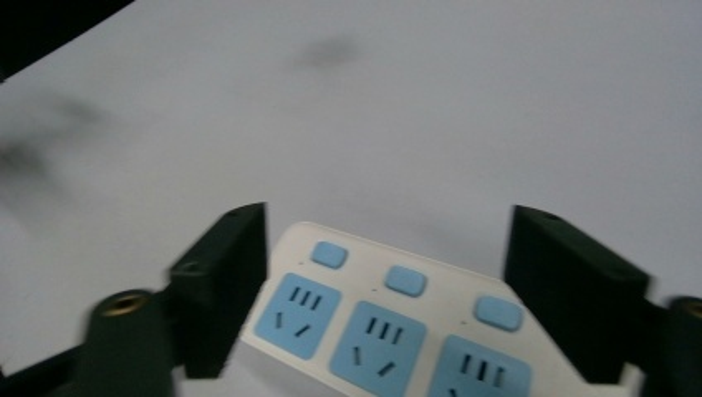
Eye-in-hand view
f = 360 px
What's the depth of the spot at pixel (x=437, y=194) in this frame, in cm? 22.9 centimetres
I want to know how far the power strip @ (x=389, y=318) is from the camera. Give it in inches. 6.3 inches
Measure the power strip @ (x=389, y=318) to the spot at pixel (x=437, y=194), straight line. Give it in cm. 9.6 centimetres
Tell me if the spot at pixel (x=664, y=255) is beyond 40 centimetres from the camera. Nope
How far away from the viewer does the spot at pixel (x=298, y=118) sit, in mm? 303 millimetres
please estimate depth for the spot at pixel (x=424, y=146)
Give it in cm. 25.5 centimetres
